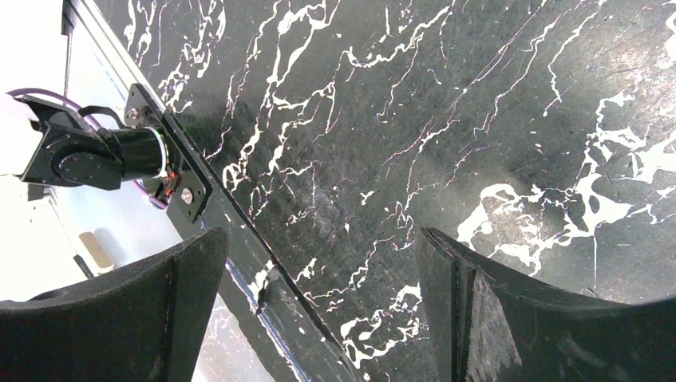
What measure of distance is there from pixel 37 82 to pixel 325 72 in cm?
66.6

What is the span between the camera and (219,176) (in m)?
0.389

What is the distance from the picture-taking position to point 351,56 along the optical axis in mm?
260

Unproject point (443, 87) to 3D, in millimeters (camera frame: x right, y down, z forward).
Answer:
(68, -67, 224)

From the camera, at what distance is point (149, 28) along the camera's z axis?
1.371ft

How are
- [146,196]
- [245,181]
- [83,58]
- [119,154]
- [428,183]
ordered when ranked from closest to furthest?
[428,183] → [245,181] → [119,154] → [146,196] → [83,58]

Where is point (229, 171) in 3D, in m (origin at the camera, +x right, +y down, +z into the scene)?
(-0.118, -0.021, 0.377)

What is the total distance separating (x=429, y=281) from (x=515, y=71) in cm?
14.2

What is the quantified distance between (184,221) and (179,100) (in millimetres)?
155

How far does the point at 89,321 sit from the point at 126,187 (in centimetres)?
56.9

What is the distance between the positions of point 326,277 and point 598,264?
20.6 centimetres

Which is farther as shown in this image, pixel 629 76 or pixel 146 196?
pixel 146 196

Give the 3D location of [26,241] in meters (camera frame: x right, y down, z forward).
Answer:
(-1.778, 0.288, 1.959)

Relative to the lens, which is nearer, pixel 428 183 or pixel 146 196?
pixel 428 183

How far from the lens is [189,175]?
420mm

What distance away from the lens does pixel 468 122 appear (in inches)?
8.61

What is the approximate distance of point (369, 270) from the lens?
0.289 meters

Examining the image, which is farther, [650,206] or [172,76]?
[172,76]

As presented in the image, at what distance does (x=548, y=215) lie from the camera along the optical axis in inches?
7.93

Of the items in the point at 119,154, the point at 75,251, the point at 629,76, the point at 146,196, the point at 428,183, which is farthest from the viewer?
the point at 75,251

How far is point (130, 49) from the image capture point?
1.496ft

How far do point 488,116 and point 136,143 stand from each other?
0.377 m

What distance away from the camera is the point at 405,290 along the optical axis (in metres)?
0.271
